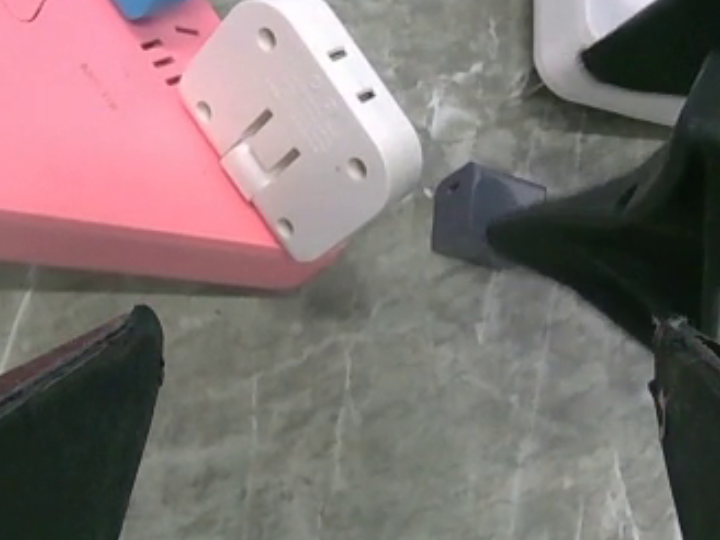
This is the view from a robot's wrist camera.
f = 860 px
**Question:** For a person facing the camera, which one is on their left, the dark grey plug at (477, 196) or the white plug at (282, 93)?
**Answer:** the dark grey plug

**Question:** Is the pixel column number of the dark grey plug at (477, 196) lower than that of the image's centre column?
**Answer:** no

